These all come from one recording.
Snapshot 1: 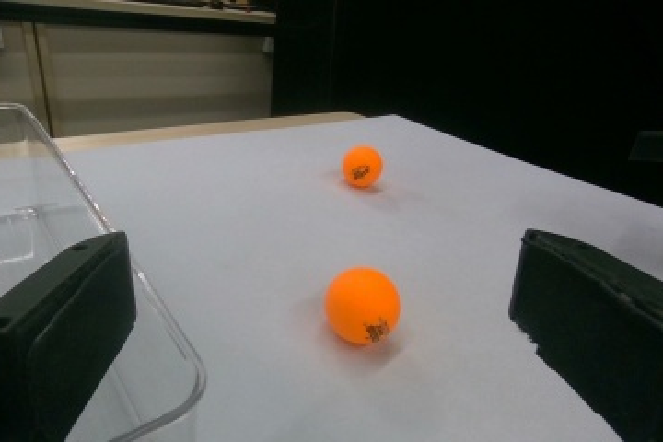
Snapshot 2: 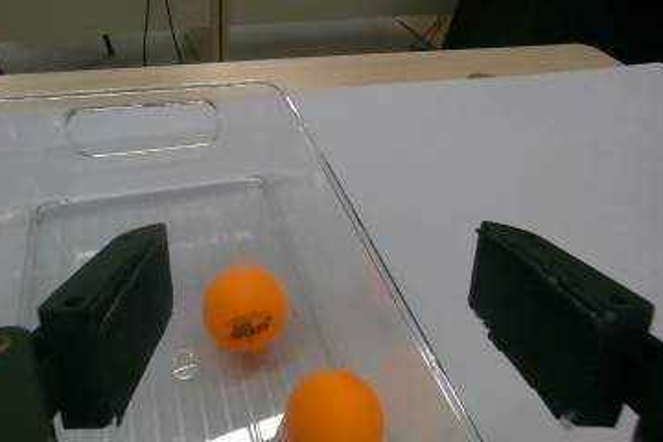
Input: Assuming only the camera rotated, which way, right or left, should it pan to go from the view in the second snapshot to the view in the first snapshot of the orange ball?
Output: Left
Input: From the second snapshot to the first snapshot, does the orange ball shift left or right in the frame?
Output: Right
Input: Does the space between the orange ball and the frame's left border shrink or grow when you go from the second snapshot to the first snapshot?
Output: Grow
